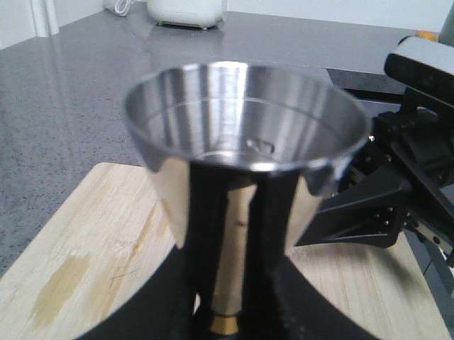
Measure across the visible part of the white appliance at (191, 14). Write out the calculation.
Actual size ≈ 20.0 cm
Edges: (150, 14), (224, 14)
Apparent size = 224 - 150 = 74 px
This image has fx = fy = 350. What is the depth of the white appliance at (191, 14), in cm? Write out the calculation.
Depth = focal length · actual size / apparent size = 350 · 20.0 / 74 = 94.6 cm
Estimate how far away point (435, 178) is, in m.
0.25
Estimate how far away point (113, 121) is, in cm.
45.6
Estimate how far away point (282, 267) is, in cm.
8.0
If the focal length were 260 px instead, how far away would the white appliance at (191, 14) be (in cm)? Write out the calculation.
Depth = focal length · actual size / apparent size = 260 · 20.0 / 74 = 70.3 cm
